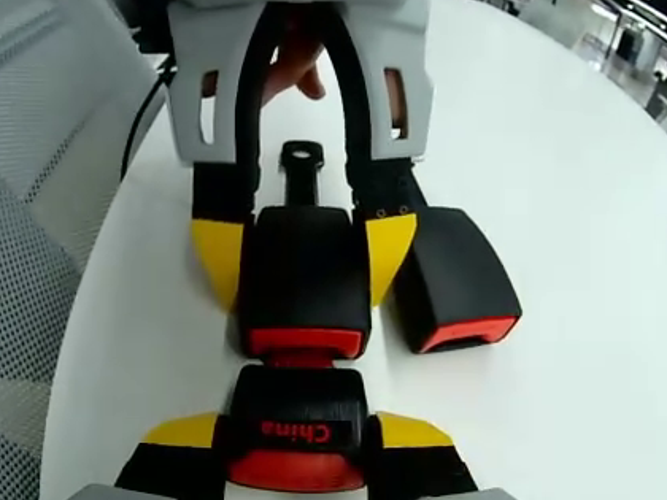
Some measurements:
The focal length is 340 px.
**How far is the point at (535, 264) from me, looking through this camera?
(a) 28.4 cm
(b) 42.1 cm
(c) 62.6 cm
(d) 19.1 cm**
(d) 19.1 cm

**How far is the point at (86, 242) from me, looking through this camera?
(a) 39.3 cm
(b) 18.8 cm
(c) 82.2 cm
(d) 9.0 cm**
(b) 18.8 cm

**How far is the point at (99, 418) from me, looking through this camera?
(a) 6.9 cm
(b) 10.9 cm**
(b) 10.9 cm

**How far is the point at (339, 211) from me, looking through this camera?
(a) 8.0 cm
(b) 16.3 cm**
(b) 16.3 cm

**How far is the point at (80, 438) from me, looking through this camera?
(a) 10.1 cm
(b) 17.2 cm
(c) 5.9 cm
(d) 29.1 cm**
(a) 10.1 cm

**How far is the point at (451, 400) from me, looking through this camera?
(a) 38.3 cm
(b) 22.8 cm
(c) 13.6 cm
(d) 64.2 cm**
(c) 13.6 cm

